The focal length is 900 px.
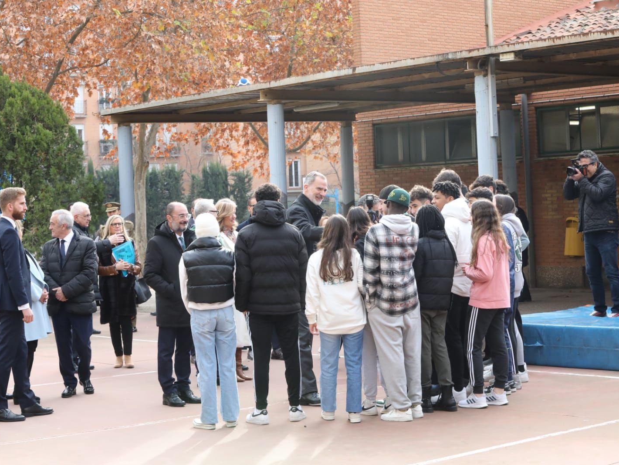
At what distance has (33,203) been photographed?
53.1ft

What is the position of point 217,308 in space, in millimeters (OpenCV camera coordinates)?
(-743, 608, 7268)

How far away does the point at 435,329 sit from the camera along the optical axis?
7.64 metres

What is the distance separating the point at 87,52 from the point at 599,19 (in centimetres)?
1467

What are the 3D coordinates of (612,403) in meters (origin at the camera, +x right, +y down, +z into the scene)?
(2.65, 1.49, 7.84)

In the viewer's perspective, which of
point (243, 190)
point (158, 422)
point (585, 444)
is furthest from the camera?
point (243, 190)

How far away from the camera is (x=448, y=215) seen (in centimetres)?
792

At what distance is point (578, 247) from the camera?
1849 cm

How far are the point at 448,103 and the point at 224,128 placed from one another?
54.7ft

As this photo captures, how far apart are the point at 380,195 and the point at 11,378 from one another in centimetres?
513

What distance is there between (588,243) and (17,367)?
251 inches

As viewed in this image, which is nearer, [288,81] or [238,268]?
[238,268]

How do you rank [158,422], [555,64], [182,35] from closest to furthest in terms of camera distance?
[158,422], [555,64], [182,35]

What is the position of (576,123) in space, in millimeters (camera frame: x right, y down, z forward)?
(5578, -2270, 18771)

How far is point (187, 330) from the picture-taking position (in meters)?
8.49

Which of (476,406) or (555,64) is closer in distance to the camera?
(476,406)

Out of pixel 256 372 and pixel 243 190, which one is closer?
pixel 256 372

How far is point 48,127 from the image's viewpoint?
53.9 ft

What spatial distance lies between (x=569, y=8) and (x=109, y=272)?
673 inches

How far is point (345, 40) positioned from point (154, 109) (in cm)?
1528

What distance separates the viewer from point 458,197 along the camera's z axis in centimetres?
803

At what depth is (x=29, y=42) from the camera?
2338 centimetres

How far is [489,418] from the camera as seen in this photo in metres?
7.36
